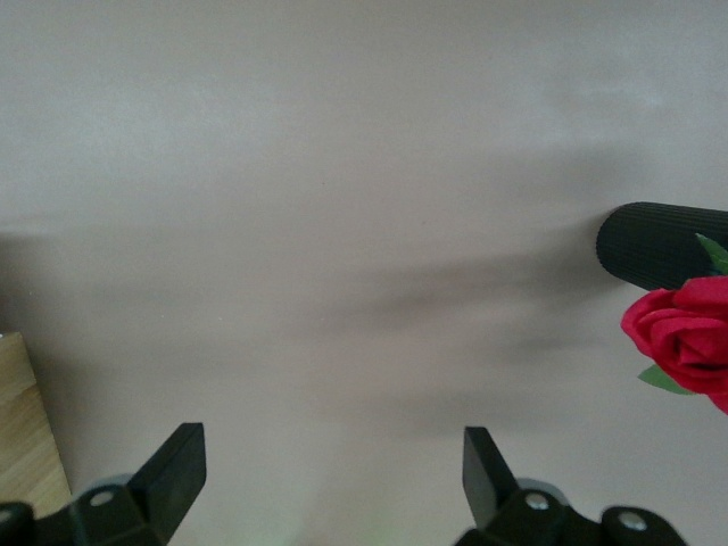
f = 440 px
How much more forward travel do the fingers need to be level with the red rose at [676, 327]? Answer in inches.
Something like 1.8 inches.
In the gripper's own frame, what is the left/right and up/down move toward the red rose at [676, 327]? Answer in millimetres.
You'd move 158 millimetres right and 30 millimetres up.
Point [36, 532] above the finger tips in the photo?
No.
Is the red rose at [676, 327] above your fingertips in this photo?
Yes.
